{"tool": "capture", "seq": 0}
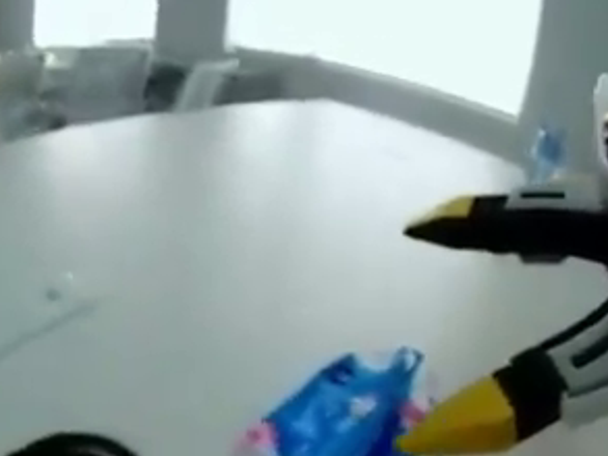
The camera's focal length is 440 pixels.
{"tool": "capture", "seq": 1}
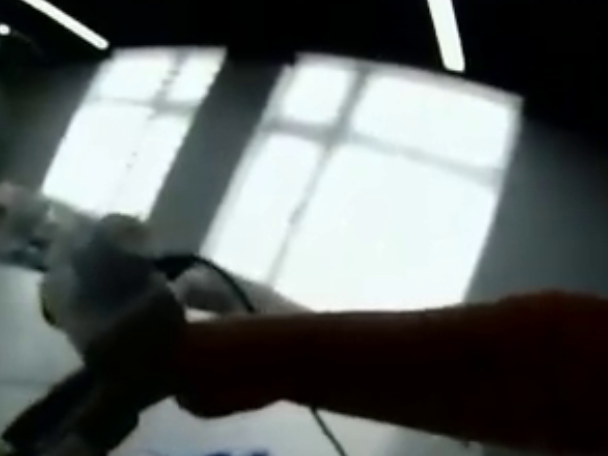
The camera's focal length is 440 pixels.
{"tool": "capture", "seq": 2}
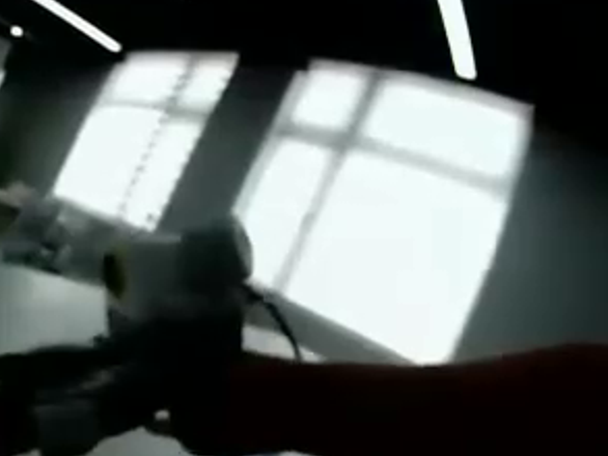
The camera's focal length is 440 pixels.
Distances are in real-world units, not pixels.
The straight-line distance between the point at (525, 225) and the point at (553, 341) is 25.6 in.
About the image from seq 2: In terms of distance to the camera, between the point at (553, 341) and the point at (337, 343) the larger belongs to the point at (337, 343).
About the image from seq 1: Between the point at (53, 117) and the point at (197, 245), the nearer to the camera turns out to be the point at (197, 245).
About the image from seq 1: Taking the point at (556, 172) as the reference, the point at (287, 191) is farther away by 26.0 in.
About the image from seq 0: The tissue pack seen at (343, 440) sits 8.6 in from the camera.
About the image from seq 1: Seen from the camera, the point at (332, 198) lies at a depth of 110.7 in.
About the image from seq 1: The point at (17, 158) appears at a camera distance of 172.7 in.
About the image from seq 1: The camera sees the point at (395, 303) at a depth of 96.7 in.
